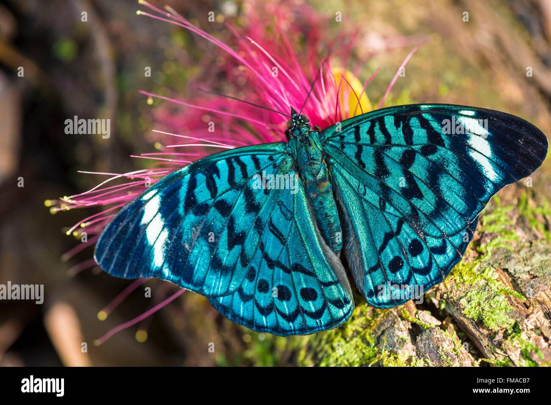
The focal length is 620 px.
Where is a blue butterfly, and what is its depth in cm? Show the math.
Position in the image: (323, 213)
Edge pixels: (104, 269), (544, 157)
Apparent size = √((544 − 104)² + (269 − 157)²) = 454 px
Real size ≈ 6.8 cm
Depth = focal length × real size ÷ apparent size = 620 × 6.8 ÷ 454 = 9.3 cm
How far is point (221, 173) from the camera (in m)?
0.09
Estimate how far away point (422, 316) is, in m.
0.10
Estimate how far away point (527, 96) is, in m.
0.14
